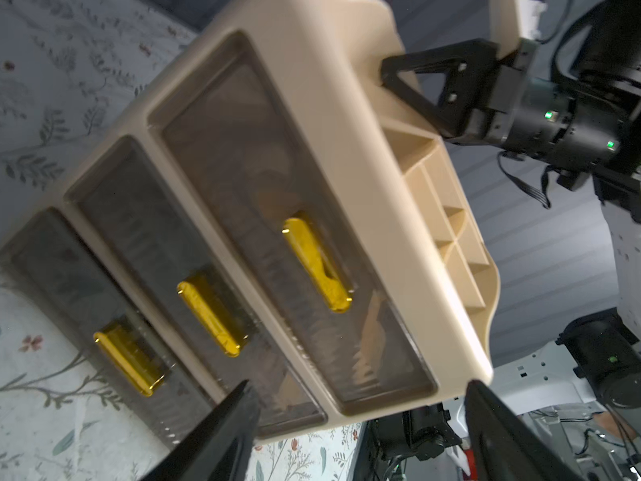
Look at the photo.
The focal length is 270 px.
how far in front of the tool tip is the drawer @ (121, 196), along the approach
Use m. About 0.077 meters
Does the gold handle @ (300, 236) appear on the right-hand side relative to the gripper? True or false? False
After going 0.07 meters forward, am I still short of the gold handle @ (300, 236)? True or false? False
